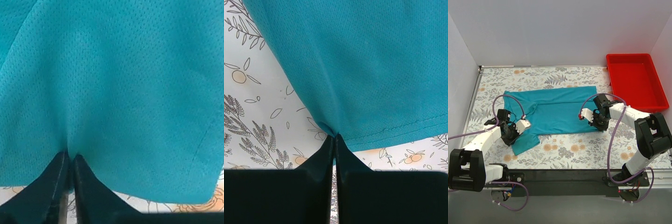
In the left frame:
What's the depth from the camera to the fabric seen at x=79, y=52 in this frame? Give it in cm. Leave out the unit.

12.1

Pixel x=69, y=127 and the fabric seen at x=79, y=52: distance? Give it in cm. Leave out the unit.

3.5

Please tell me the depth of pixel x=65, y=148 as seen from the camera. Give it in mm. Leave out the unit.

142

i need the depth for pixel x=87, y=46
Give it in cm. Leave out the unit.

12.0

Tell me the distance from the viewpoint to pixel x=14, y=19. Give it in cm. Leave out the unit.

11.2

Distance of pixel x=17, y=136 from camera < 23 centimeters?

Yes.

